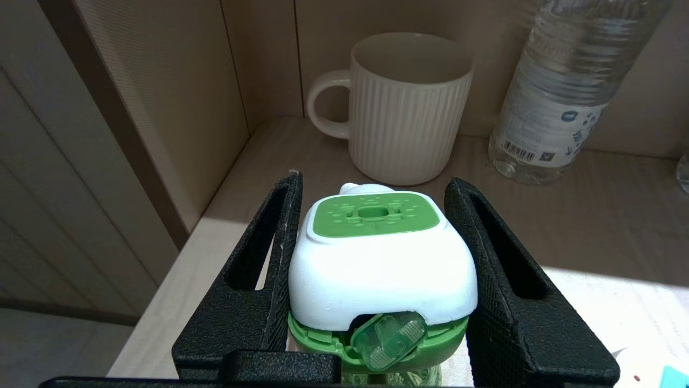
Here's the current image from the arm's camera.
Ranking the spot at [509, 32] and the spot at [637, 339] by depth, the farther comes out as the spot at [509, 32].
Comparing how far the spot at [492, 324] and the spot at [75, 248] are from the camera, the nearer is the spot at [492, 324].
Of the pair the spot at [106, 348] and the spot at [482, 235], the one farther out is the spot at [106, 348].
